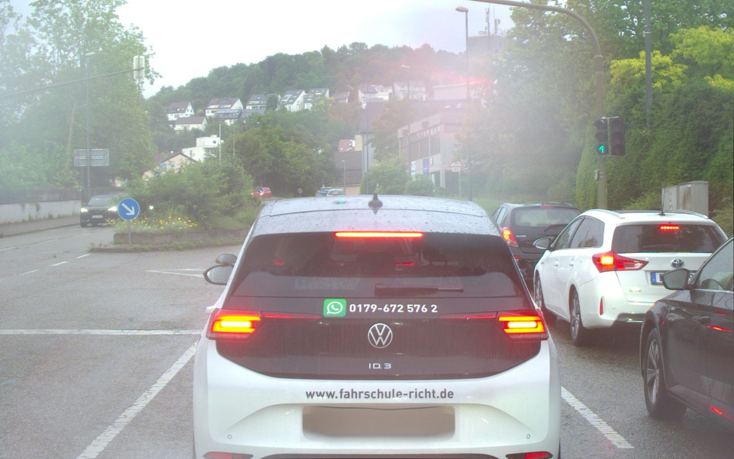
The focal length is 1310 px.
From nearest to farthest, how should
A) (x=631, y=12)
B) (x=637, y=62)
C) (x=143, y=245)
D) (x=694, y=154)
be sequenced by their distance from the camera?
(x=694, y=154) → (x=143, y=245) → (x=637, y=62) → (x=631, y=12)

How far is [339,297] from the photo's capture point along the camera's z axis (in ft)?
19.1

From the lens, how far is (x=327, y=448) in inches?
225

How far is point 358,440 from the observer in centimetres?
570

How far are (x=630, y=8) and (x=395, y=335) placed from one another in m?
52.8

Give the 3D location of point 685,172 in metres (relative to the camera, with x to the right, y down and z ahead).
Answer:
(7.21, -1.18, 29.43)

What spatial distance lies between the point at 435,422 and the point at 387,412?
22 cm

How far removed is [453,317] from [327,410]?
2.24ft

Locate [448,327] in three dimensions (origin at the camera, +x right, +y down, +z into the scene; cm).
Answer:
(38, 46, 591)

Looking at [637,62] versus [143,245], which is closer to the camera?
[143,245]

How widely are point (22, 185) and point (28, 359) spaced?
170ft

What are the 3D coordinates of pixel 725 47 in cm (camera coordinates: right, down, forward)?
(1330, -648, 4828)

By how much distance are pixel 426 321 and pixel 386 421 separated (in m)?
0.47

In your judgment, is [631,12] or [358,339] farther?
[631,12]

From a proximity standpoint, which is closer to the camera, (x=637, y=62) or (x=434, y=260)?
(x=434, y=260)

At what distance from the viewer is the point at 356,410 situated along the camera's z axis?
18.7 feet

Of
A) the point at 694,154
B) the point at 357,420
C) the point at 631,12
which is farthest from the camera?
the point at 631,12

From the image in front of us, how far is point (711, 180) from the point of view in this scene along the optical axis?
28.6 m

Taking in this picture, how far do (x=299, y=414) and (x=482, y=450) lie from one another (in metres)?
0.82

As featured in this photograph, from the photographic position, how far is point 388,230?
5768mm

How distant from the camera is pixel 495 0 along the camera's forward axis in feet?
96.4

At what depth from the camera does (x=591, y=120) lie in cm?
4366

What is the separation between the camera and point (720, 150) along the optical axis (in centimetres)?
2856
